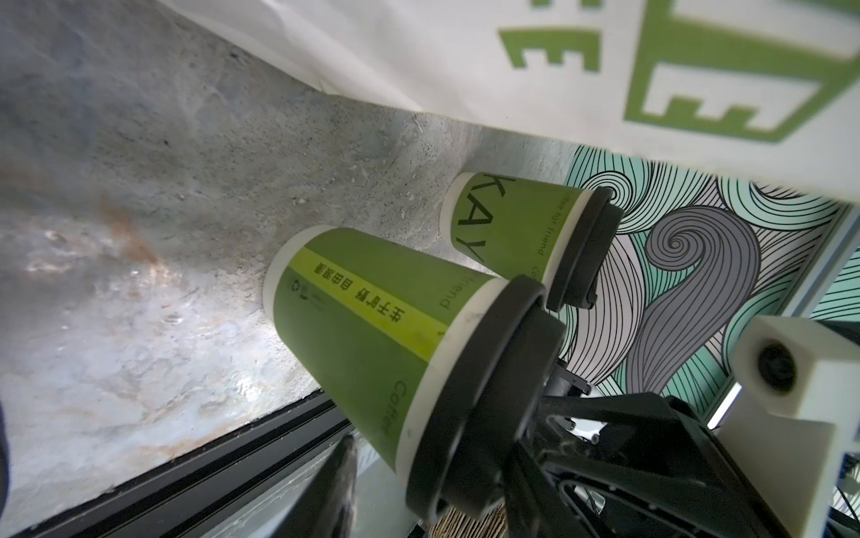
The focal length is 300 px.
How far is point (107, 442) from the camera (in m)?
0.111
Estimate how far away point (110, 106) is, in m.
0.082
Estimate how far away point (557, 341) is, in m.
0.096
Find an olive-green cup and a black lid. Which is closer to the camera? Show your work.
Olive-green cup: pixel (398, 326), depth ≈ 9.9 cm
Black lid: pixel (574, 283), depth ≈ 20.3 cm
Compare the depths: 9.9 < 20.3
Closer: olive-green cup
